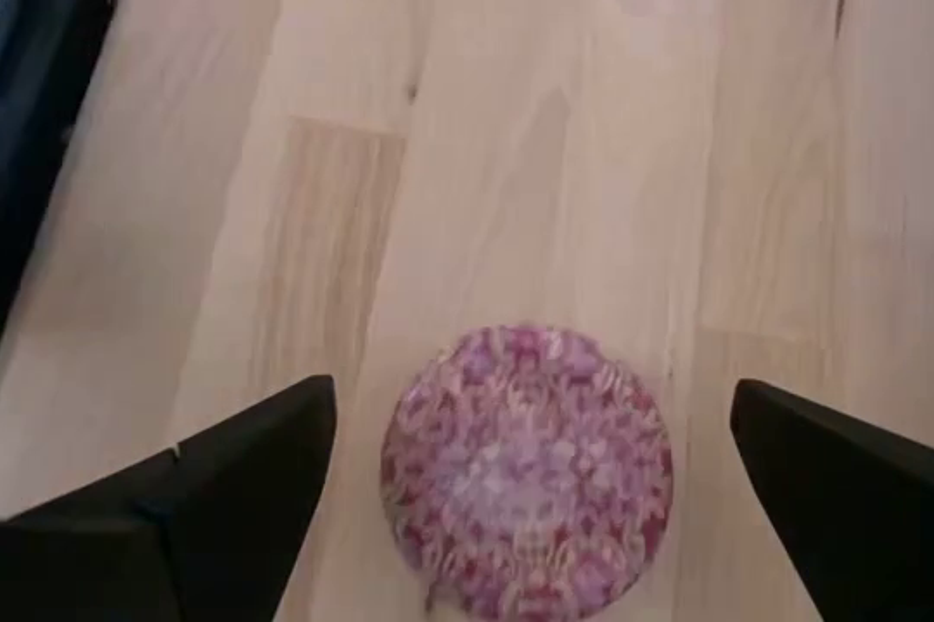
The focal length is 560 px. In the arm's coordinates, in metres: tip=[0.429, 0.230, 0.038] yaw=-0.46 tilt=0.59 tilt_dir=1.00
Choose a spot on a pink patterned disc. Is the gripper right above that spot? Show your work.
Pink patterned disc: at (528, 460)
Spot straight below the gripper: (537, 407)
Gap right in the image ≈ -0.001 m
Gap up in the image ≈ -0.011 m
Image right, in the arm's axes = (cos(yaw), sin(yaw)) = (cos(-0.46), sin(-0.46)) = (0.896, -0.444)
Image up, in the arm's axes = (-sin(yaw), cos(yaw)) = (0.444, 0.896)
Move = gap right × image right + gap up × image up = -0.001 × (0.896, -0.444) + (-0.011) × (0.444, 0.896) = (-0.006, -0.009) m
Goal = tip + move = (0.429, 0.230) + (-0.006, -0.009) = (0.423, 0.221) m
Length of the move = √((-0.006)² + (-0.009)²) = 0.011 m
Lined up (within 0.02 m)? 0.011 < 0.02, so yes
